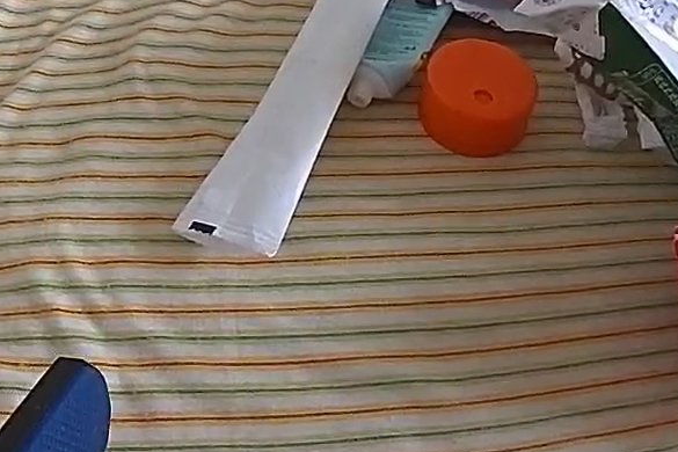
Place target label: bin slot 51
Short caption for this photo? Assorted items on striped fabric
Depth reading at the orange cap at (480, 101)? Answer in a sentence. Looking through the camera, the orange cap at (480, 101) is about 27.6 centimetres away.
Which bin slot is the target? Slot 51
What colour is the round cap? Orange
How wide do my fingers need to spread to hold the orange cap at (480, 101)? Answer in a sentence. Width-wise, the orange cap at (480, 101) comes in at 4.6 centimetres.
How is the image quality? The image is fairly soft and grainy, but the main objects are clear.
